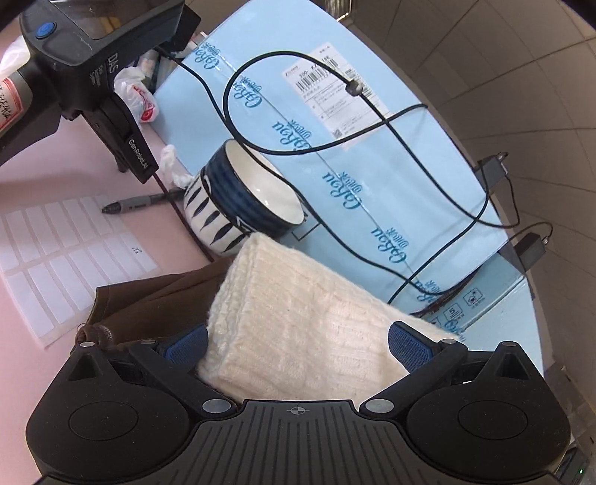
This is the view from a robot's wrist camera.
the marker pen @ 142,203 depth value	21.5cm
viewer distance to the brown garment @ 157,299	15.2cm
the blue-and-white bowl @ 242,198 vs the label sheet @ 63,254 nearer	The label sheet
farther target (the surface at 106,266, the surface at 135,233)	The surface at 135,233
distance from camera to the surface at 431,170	29.4cm
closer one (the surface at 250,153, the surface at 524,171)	The surface at 250,153
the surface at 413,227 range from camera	31.9cm
